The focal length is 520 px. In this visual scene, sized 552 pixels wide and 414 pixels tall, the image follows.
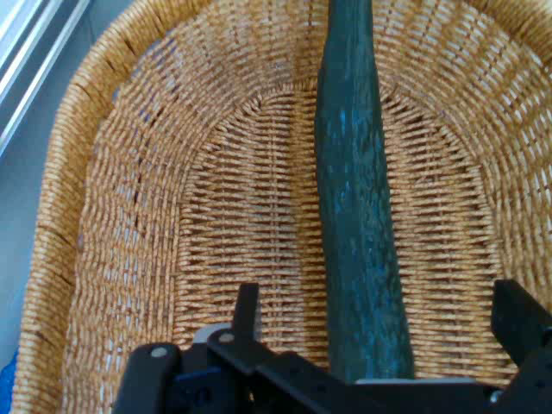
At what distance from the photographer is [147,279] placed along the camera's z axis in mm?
264

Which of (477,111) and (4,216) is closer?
(477,111)

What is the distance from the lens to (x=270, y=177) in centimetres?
30.0

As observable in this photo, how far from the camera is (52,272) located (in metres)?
0.218

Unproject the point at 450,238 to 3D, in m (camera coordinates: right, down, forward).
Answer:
(0.094, 0.017, 0.281)

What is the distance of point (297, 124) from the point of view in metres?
0.311

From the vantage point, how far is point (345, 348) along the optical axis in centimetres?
22.6

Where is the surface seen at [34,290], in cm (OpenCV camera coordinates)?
(-9.7, 3.3, 21.1)

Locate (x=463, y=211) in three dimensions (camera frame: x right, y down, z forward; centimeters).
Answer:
(10.2, 0.3, 28.6)

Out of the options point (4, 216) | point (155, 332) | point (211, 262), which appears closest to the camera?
point (155, 332)

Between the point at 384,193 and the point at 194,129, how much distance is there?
0.390ft

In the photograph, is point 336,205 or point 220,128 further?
point 220,128

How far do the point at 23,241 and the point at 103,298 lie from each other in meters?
0.252

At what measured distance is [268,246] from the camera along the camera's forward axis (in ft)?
0.933

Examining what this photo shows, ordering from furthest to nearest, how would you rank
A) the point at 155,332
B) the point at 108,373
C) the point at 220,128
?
the point at 220,128 → the point at 155,332 → the point at 108,373

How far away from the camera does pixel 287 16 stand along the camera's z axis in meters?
0.298

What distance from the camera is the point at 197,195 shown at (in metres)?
0.295

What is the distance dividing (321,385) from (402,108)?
0.776 ft

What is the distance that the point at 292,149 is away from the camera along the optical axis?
0.306 meters

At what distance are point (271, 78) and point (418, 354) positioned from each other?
176mm

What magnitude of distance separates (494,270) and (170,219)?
17.3 cm

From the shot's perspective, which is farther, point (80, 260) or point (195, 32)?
point (195, 32)
